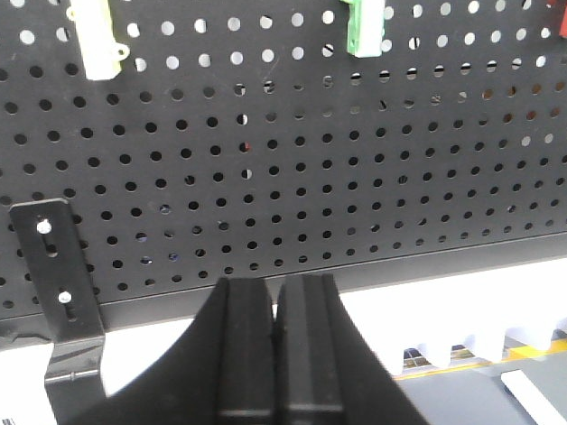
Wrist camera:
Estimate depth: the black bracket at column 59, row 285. The camera is separated from the black bracket at column 59, row 285 by 26.3 cm.
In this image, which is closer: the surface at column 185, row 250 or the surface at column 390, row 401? In the comparison between the surface at column 185, row 250 and the surface at column 390, row 401, the closer to the camera is the surface at column 390, row 401.
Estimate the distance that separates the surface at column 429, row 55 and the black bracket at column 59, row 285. The surface at column 429, row 55 and the black bracket at column 59, row 285 are 25.0 cm apart.
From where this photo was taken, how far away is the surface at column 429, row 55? The surface at column 429, row 55 appears at a camera distance of 24.8 cm.
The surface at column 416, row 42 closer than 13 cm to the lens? No.
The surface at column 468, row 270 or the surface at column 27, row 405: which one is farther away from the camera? For the surface at column 468, row 270 versus the surface at column 27, row 405, the deeper object is the surface at column 468, row 270.
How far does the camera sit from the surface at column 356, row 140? The z-distance from the camera to the surface at column 356, row 140 is 26.2 cm.
